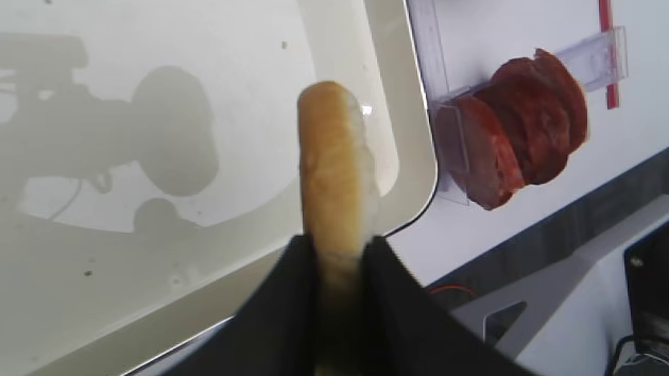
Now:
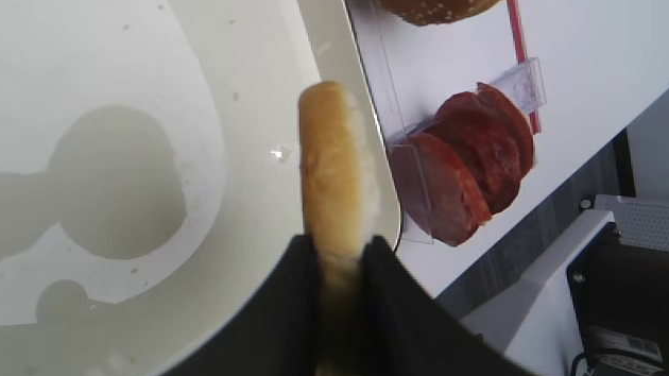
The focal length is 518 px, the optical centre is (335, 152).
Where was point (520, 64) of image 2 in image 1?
[603, 32]
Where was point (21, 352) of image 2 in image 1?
[85, 244]
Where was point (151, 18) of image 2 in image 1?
out of view
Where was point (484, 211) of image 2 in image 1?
[517, 179]
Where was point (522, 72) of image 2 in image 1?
[604, 42]
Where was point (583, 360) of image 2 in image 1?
[630, 343]
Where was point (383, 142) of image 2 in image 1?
[426, 101]
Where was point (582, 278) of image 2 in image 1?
[640, 263]
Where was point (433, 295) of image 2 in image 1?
[471, 256]
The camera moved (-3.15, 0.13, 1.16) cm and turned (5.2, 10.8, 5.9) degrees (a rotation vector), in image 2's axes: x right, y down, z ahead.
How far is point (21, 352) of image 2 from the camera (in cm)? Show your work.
Same point in image 1: (85, 244)
Lens distortion: small
Without the rotation = (85, 244) rotated by (-5.2, -10.8, -5.9) degrees = (-42, 343)
Parallax in x = -42 − 21 = -63 px
Pixels from centre = -42 − 335 = -377 px
Depth = (focal length × move right − pixels from centre × move ahead) ÷ parallax = (518 × (-3.15) − (-377) × 1.16) ÷ (-63) = (-1631.7 − (-437.32)) ÷ (-63) = -1194.38 ÷ (-63) = 19.0 cm
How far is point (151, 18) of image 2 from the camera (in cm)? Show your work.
Same point in image 1: out of view, so can't triangulate
Estimated depth ≈ 21.2 cm
